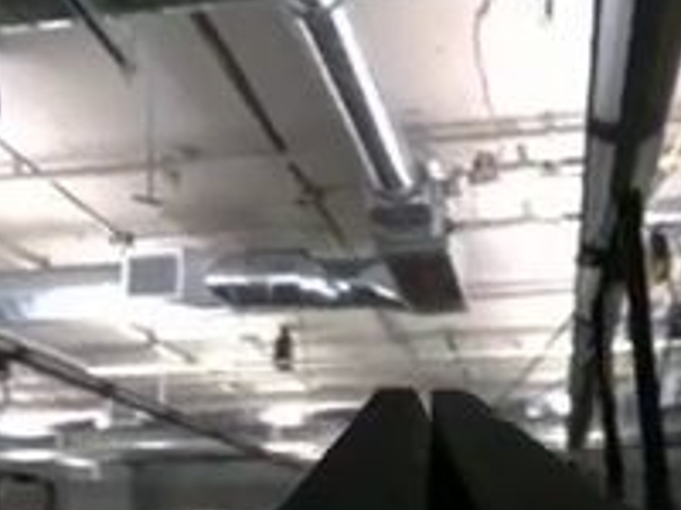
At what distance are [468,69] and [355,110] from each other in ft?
1.360

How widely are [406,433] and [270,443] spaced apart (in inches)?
218.26

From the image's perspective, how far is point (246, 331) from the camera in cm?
553.2

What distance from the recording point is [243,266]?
509.0 centimetres

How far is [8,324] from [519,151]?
2590 mm

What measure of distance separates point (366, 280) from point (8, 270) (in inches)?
66.53

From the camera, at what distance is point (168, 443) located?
5.541 meters

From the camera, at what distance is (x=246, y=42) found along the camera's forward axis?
12.160 feet

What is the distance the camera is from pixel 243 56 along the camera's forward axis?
12.467ft

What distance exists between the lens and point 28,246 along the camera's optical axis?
16.728 ft

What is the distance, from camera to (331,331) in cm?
560.6

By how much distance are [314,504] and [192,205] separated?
4.775m

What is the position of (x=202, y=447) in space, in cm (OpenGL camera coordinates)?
(-69.7, -96.9, -555.4)

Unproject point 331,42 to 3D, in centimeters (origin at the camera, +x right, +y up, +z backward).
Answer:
(-2.8, 64.3, -334.7)

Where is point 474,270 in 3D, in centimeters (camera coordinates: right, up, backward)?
(62.5, -7.3, -517.5)

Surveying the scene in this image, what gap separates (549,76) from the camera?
380.4cm

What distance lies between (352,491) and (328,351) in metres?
5.539

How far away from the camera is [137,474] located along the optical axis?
5.520 metres
